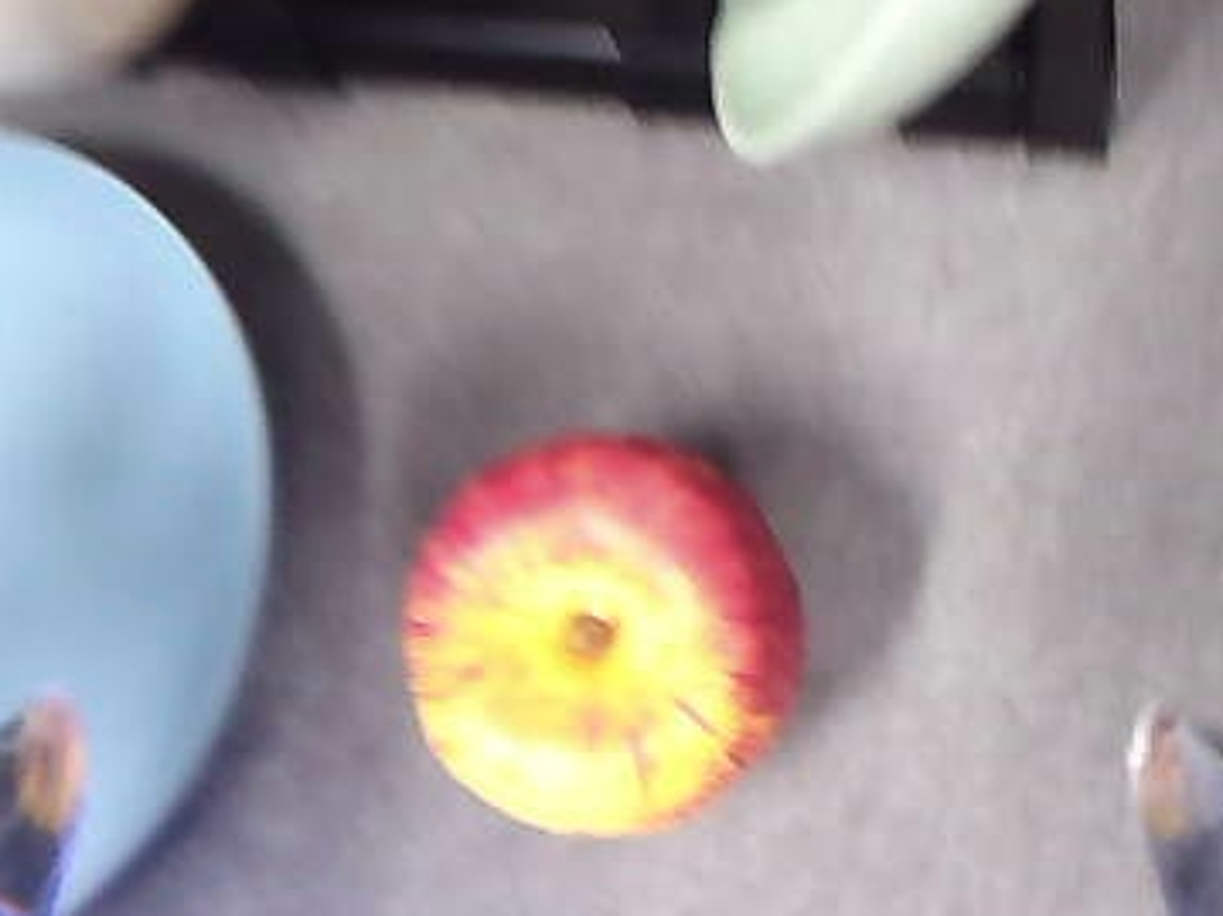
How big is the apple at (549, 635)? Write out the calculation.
Real size ≈ 6.9 cm
Edges: (403, 635), (802, 635)
Size in pixels = 802 - 403 = 399 px
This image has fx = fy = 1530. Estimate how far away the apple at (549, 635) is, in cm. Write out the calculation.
Depth = focal length * real size / size in pixels = 1530 * 6.9 / 399 = 26.5 cm
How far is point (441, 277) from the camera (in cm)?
34.9
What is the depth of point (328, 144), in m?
0.367
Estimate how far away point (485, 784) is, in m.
0.261
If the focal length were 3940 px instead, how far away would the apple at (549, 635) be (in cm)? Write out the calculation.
Depth = focal length * real size / size in pixels = 3940 * 6.9 / 399 = 68.1 cm
